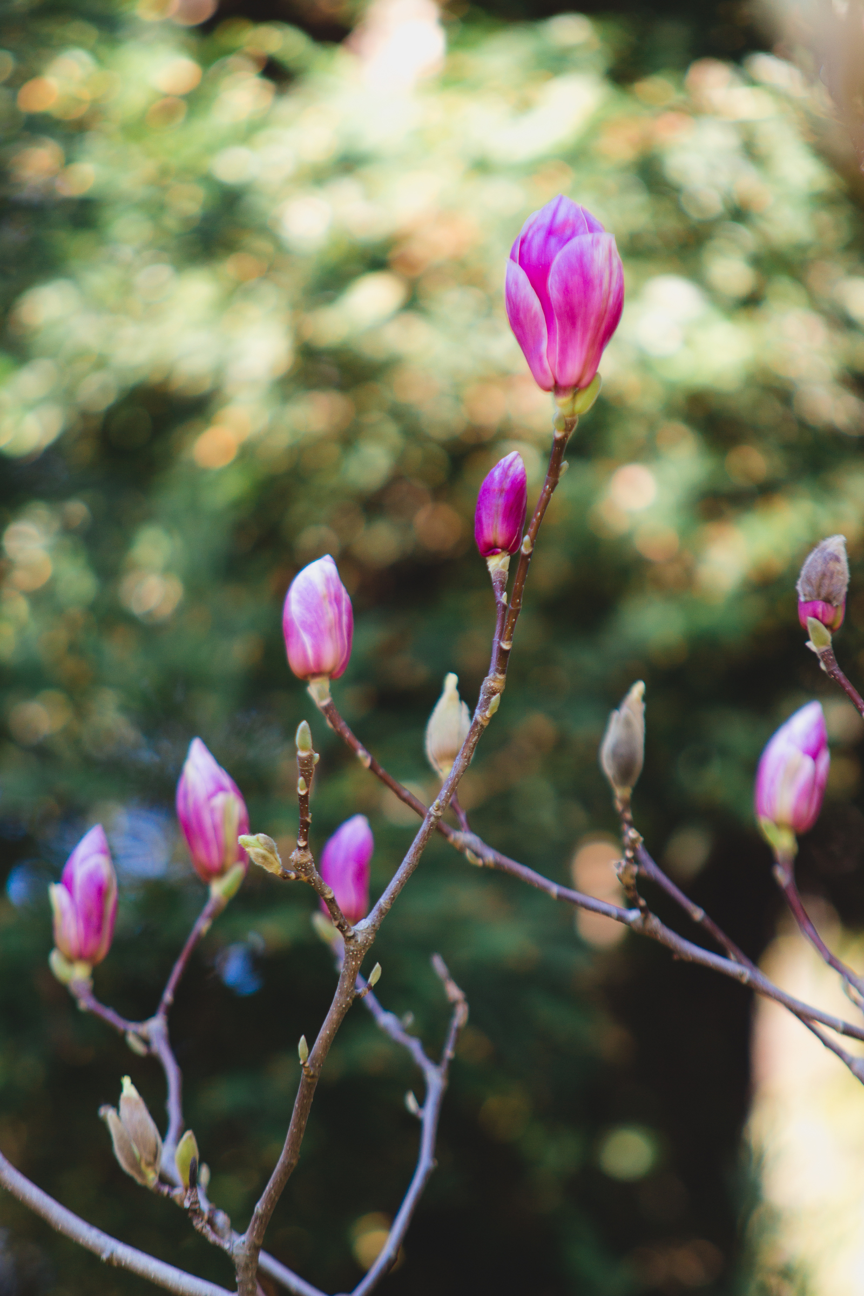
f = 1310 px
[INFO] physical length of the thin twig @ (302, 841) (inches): 3.1
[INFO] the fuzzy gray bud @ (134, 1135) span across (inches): 0.7
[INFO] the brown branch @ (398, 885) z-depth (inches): 18.4
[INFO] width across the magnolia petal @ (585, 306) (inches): 1.0
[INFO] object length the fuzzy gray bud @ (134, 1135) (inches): 1.8
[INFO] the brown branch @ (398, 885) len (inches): 13.3
